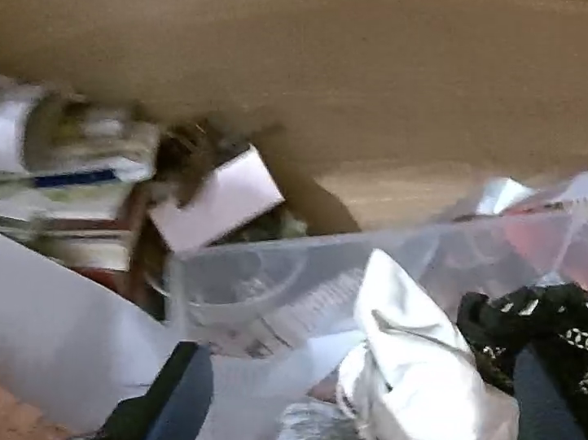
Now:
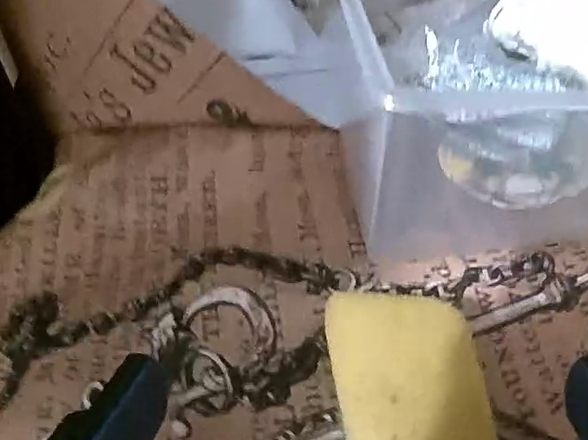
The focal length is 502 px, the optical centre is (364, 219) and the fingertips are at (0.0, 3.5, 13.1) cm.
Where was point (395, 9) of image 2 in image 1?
[267, 311]
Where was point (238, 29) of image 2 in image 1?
[119, 363]
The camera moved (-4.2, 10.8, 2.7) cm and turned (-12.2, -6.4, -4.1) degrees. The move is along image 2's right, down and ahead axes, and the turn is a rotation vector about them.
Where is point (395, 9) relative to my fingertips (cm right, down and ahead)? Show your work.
Match in image 1: (267, 311)
Lens distortion: too large to triangulate
Depth by eye ≈ 26.7 cm
Right of the camera ≈ 1.7 cm
Down from the camera ≈ -12.0 cm
Offset = (right, down, depth) - fingertips = (1.7, -12.0, 26.7) - (0.0, 3.5, 13.1) = (1.7, -15.5, 13.6) cm
Between the fingers? no
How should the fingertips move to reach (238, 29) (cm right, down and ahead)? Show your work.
Match in image 1: (119, 363)
Lens distortion: too large to triangulate
Depth by eye ≈ 22.6 cm
Right of the camera ≈ -6.2 cm
Down from the camera ≈ -9.2 cm
Offset = (right, down, depth) - fingertips = (-6.2, -9.2, 22.6) - (0.0, 3.5, 13.1) = (-6.2, -12.7, 9.5) cm
Between the fingers? no
